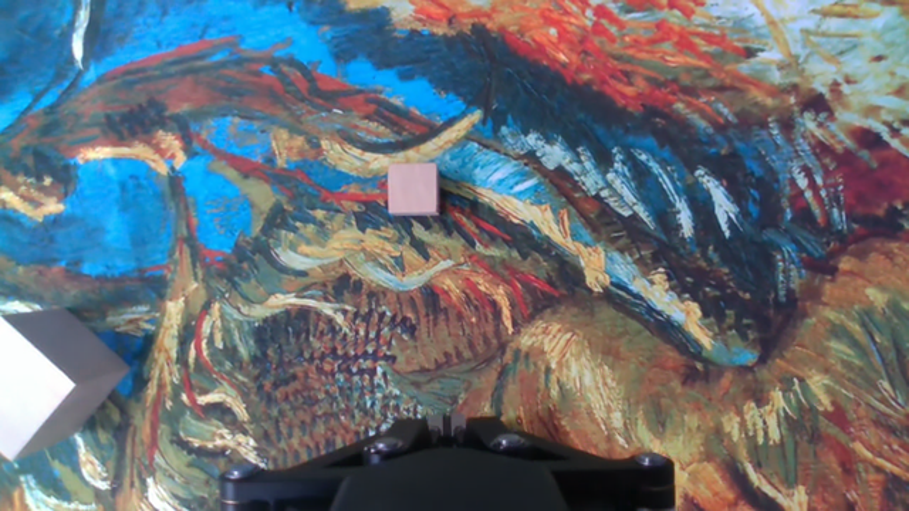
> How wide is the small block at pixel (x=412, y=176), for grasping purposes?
I'd say 3.0 centimeters.
